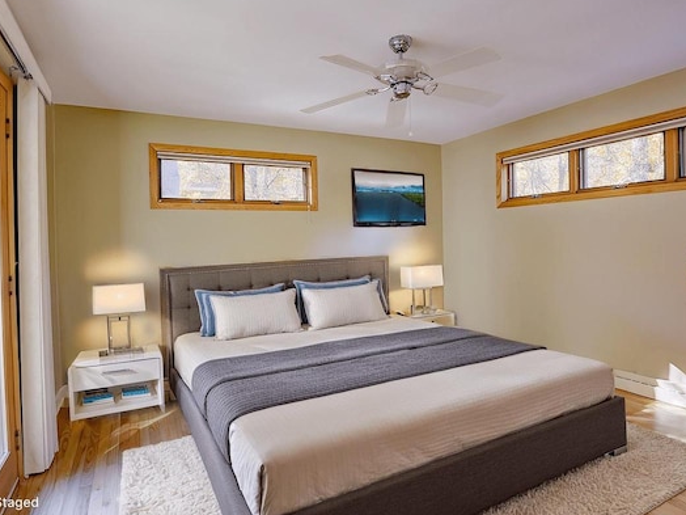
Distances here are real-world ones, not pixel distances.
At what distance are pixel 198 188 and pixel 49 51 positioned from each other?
5.47 ft

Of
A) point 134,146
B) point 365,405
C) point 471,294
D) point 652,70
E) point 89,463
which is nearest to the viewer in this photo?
point 365,405

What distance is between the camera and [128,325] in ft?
12.0

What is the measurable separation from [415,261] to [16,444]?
4.06 metres

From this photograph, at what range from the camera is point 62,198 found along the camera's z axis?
3.51 metres

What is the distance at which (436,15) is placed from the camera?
226 centimetres

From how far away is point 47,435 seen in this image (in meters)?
2.59

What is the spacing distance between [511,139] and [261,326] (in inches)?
125

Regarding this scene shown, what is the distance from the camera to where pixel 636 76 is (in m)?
3.28

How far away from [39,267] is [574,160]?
4310mm

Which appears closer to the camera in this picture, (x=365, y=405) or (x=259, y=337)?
(x=365, y=405)

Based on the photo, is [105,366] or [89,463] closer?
[89,463]

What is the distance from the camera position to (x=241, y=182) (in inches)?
166

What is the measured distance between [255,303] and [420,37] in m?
2.35

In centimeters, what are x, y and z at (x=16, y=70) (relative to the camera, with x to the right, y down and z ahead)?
(-185, -106, 239)

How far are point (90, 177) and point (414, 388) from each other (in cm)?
315

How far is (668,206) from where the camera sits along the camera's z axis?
3.32 m

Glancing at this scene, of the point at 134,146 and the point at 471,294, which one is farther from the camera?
the point at 471,294

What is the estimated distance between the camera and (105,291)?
332 centimetres

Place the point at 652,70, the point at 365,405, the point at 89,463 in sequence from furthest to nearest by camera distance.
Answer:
the point at 652,70 → the point at 89,463 → the point at 365,405

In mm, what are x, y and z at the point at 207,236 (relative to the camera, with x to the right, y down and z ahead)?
(-1277, -199, 4032)

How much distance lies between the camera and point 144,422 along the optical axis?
3.27m

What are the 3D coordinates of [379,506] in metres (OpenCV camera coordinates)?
(0.15, 1.01, 1.77)
